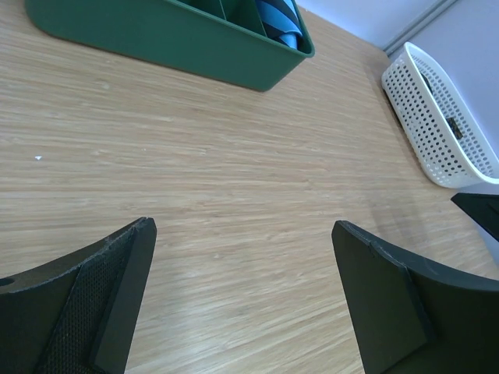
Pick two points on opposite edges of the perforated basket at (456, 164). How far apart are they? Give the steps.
Physical span: about 30.6 cm
Edge pixels: (397, 58), (473, 184)
Apparent span = sqrt((473 - 397)^2 + (184 - 58)^2) = 147 px
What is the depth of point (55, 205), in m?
0.219
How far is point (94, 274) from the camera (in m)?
0.090
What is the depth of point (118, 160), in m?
0.262
